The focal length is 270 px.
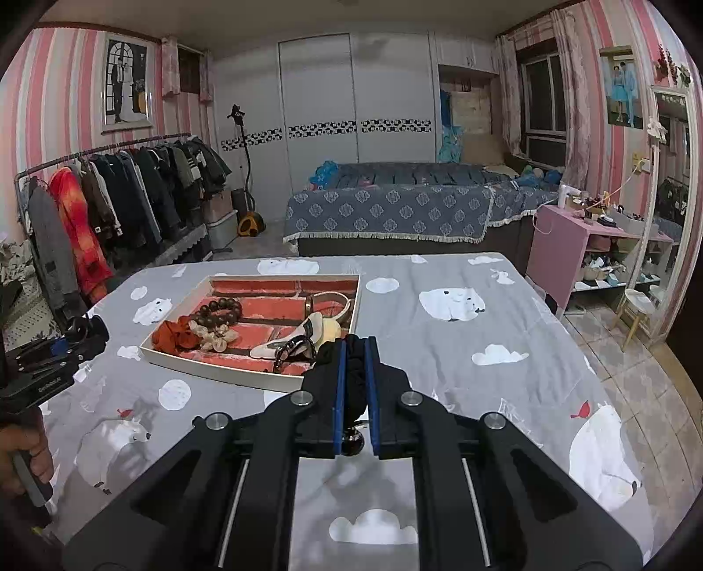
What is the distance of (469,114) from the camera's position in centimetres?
291.3

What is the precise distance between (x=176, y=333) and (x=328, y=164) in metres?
2.929

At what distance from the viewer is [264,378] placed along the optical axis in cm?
29.2

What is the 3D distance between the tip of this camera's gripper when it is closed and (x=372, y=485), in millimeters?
162

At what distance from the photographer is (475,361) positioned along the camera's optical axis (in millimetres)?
312

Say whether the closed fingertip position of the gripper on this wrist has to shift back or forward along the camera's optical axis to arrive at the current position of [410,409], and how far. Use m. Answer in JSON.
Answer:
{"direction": "back", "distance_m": 0.062}

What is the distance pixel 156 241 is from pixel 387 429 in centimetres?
208.7

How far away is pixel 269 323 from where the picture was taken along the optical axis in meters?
0.425

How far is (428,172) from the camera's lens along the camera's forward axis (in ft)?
9.342

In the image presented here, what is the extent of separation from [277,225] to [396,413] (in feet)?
11.554

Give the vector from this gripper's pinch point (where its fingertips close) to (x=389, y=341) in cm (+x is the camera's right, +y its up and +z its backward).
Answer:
(5.2, -4.9, -23.9)

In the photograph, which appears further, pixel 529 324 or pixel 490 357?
pixel 529 324

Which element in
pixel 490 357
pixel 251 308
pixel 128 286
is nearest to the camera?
pixel 490 357

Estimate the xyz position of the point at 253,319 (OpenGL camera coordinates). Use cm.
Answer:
(-16.6, -6.7, -43.9)

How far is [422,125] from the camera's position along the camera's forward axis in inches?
117.61

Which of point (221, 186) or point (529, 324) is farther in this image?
point (221, 186)

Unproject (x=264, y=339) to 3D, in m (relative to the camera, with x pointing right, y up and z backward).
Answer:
(-0.131, -0.091, -0.390)

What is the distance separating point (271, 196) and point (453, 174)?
2346 millimetres

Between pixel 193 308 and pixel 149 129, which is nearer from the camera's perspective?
pixel 193 308

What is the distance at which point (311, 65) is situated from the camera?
2.618 meters

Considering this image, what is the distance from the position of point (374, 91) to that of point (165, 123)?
8.193 ft

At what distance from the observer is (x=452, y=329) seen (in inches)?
14.65

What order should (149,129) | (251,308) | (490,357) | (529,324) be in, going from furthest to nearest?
1. (149,129)
2. (251,308)
3. (529,324)
4. (490,357)

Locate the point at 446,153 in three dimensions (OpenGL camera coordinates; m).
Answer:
(1.249, 1.654, -3.116)

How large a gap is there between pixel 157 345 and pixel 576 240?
5.940ft

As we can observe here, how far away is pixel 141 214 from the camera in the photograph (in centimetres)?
141.5

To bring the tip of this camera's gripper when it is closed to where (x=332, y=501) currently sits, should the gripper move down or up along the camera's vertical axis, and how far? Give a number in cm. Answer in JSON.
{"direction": "down", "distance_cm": 15.9}
